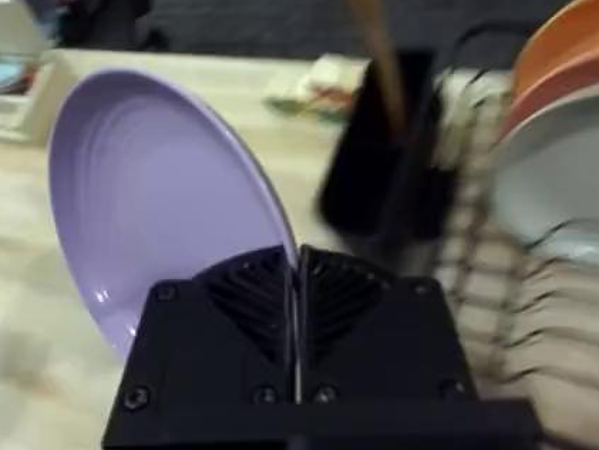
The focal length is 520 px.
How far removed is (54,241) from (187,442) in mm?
535

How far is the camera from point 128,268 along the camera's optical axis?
25.1cm

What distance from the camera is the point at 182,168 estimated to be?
0.221 m

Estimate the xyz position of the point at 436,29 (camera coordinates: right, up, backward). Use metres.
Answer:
(0.437, 0.629, -1.660)

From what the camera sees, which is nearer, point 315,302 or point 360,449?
point 360,449

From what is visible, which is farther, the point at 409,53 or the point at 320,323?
the point at 409,53

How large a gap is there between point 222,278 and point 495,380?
12.24 inches

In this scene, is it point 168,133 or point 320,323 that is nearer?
point 320,323

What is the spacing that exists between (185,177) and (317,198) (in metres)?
0.158

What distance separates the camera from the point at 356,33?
1713 millimetres

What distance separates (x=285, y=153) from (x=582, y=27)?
289 mm

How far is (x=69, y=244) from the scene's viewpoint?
0.846 feet

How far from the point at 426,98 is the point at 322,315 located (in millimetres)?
254

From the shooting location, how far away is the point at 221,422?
0.365 feet

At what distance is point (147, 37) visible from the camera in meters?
1.955

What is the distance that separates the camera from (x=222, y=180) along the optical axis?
0.697ft

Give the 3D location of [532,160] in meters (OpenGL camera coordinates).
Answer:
(0.169, 0.047, -0.381)

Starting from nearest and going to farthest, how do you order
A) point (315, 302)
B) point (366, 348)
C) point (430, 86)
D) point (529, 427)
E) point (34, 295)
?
point (529, 427), point (366, 348), point (315, 302), point (430, 86), point (34, 295)

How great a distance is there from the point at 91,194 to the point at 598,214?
1.163 ft

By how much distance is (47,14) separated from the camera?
129.2 cm

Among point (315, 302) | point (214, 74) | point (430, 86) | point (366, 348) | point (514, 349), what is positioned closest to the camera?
point (366, 348)

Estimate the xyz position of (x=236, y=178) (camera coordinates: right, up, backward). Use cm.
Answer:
(-2.5, 1.9, -20.7)

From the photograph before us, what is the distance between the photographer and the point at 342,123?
534 millimetres
